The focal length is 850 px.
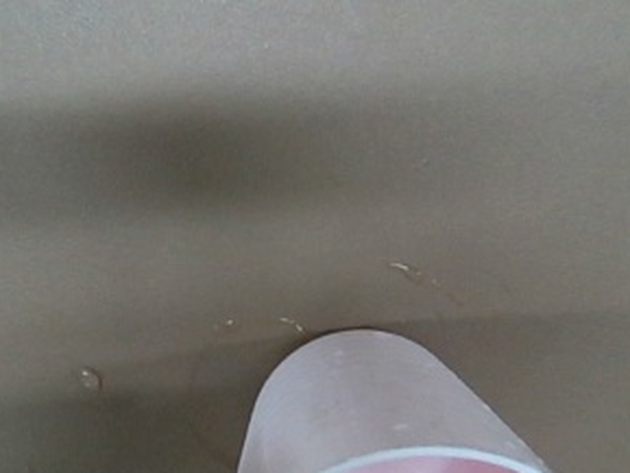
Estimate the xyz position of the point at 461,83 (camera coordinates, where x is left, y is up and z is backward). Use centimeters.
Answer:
(-3.5, 3.7, -20.7)

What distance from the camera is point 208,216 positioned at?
0.685ft

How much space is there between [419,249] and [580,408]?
0.212ft

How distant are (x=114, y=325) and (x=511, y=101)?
114 millimetres

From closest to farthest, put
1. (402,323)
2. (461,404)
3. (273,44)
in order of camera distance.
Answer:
1. (461,404)
2. (273,44)
3. (402,323)

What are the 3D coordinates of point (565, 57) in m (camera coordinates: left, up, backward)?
(-0.061, 0.043, -0.209)

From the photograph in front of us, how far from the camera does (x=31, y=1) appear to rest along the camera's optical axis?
7.53 inches

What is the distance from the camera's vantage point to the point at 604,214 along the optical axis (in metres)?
0.22

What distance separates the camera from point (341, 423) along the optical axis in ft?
0.51

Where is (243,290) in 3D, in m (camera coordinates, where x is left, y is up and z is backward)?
(0.018, -0.014, -0.214)

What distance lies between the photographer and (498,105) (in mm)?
210

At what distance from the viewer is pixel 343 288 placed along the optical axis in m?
0.22

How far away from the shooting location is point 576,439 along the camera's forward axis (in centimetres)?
23.5

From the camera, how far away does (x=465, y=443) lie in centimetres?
14.4

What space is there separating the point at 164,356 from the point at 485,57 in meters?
0.11

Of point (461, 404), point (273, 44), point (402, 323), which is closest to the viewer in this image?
point (461, 404)

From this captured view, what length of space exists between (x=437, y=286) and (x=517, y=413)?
0.04m

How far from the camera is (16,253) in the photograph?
20.5cm

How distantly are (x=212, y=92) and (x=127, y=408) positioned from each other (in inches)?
3.35

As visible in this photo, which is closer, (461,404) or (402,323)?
(461,404)

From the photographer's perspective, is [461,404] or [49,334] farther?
[49,334]

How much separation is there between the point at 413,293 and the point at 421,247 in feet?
0.04

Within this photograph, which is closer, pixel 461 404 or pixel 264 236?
pixel 461 404
